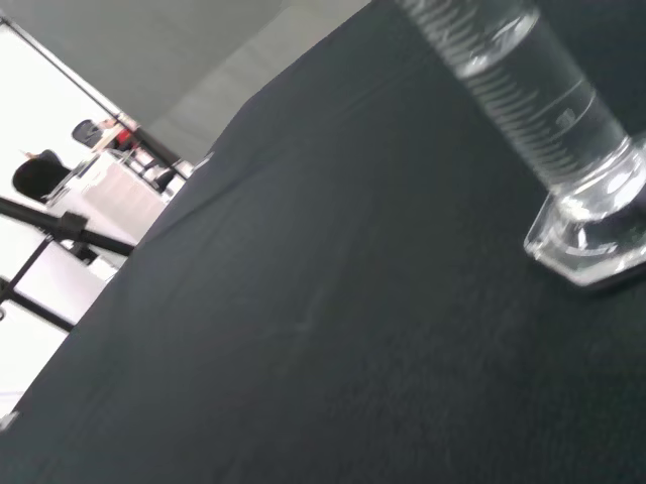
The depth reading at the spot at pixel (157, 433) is 34 centimeters.
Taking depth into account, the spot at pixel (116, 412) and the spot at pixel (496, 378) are 30 centimeters apart.
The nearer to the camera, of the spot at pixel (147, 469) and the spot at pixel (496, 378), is the spot at pixel (496, 378).
